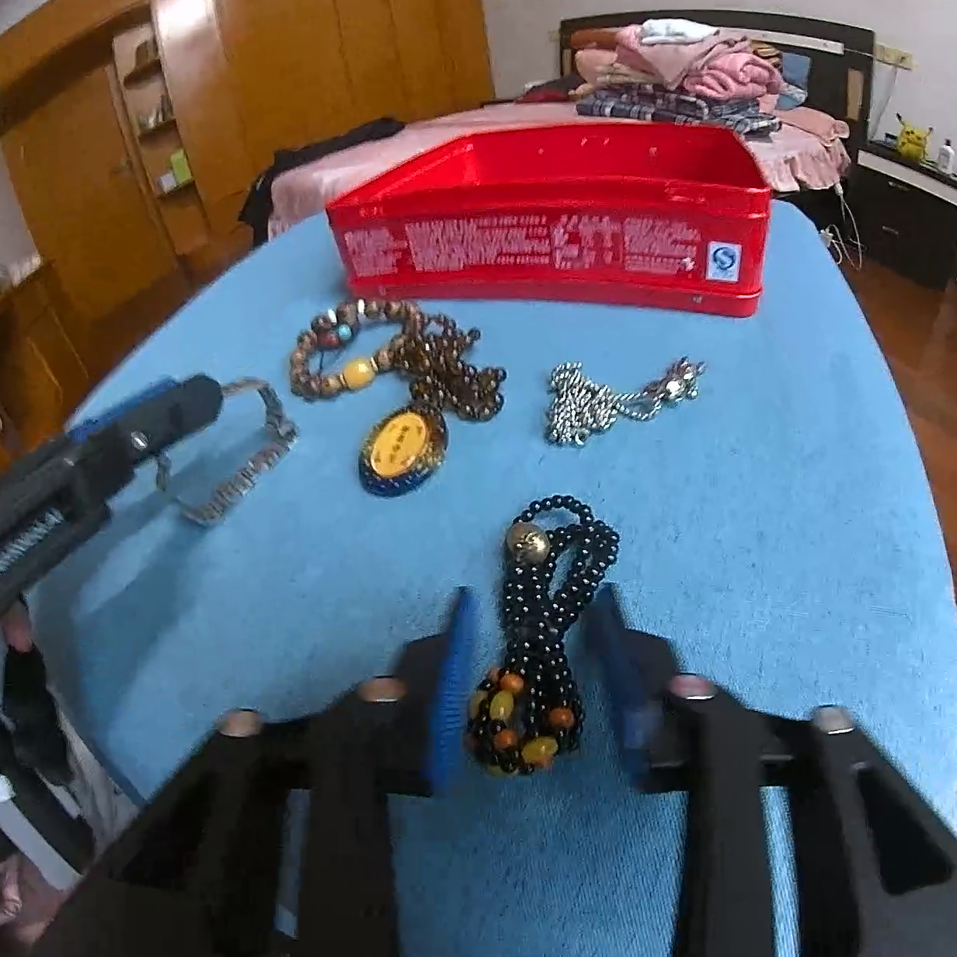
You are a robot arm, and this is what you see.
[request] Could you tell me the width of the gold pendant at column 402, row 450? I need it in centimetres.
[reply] Somewhere near 3.9 cm.
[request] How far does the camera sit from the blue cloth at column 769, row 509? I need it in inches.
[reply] Somewhere near 5.5 in.
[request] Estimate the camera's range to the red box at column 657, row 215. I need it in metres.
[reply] It's 0.188 m away.
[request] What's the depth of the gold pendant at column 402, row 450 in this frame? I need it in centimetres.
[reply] 16.5 cm, roughly.
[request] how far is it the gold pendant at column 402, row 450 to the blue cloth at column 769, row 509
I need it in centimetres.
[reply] I get 12.7 cm.
